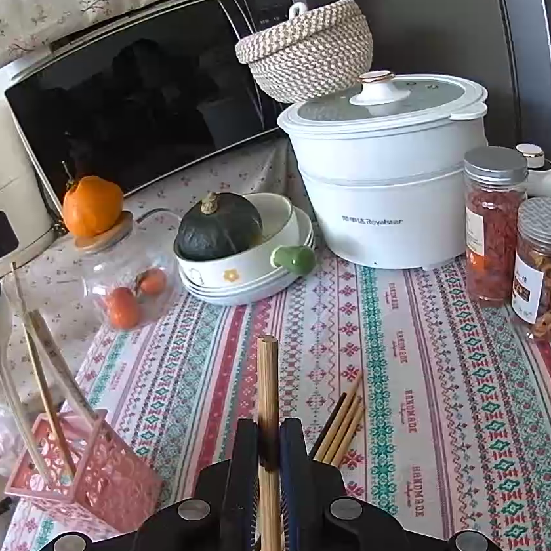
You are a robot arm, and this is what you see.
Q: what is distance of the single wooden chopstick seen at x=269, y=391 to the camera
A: Roughly 0.13 meters from the viewpoint.
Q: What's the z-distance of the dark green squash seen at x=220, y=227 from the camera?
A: 0.43 meters from the camera.
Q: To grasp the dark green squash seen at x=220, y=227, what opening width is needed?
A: 0.10 meters or so.
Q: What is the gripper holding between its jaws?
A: A thin wooden stick, like a chopstick
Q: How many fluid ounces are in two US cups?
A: Two US cups contain 16 fluid ounces.
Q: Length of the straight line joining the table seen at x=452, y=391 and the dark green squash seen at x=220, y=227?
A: Straight line: 0.29 meters.
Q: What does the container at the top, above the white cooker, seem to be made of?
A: Woven rope or cord
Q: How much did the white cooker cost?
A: Can't tell from the photo
